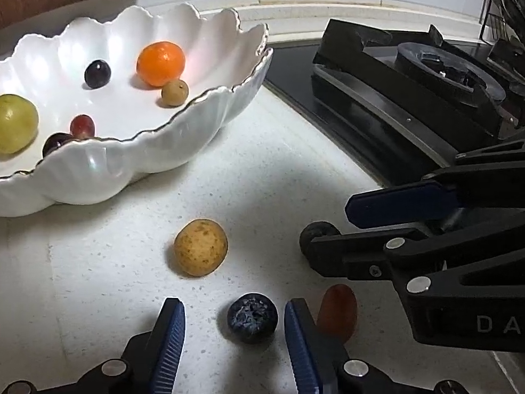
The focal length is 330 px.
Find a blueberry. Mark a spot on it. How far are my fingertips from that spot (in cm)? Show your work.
Where the fingertips would meet: pixel (233, 308), depth: about 13.1 cm
Blueberry: pixel (252, 318), depth: about 13.2 cm
Forward = object depth - fingertip depth = 13.2 - 13.1 = 0.1 cm
Right of the fingertips: about 0.8 cm
Down from the fingertips: about 0.5 cm
Distance = sqrt(forward^2 + right^2 + down^2) = sqrt(0.1^2 + 0.8^2 + 0.5^2) = 0.9 cm
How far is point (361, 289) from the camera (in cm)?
15.3
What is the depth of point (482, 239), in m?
0.074
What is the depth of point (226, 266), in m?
0.164
